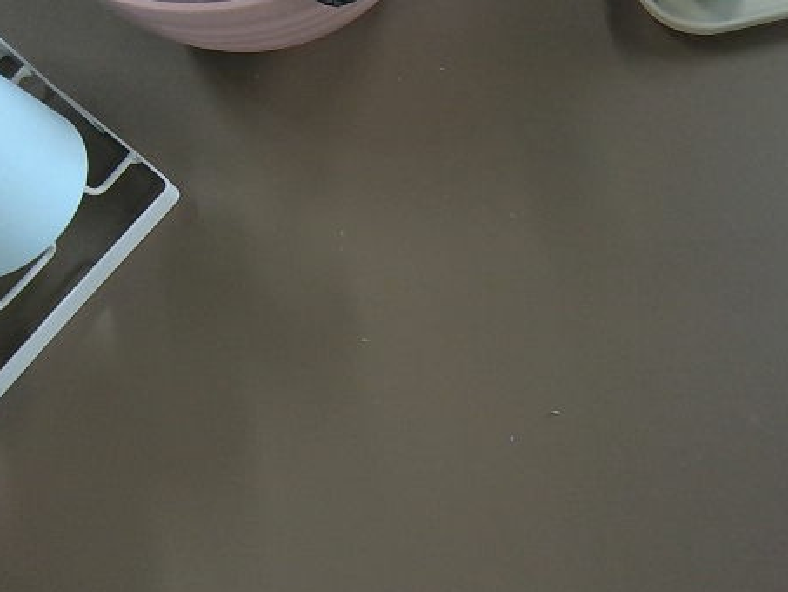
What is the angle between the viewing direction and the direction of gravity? 14 deg
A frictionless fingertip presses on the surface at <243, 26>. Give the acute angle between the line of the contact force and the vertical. 79 deg
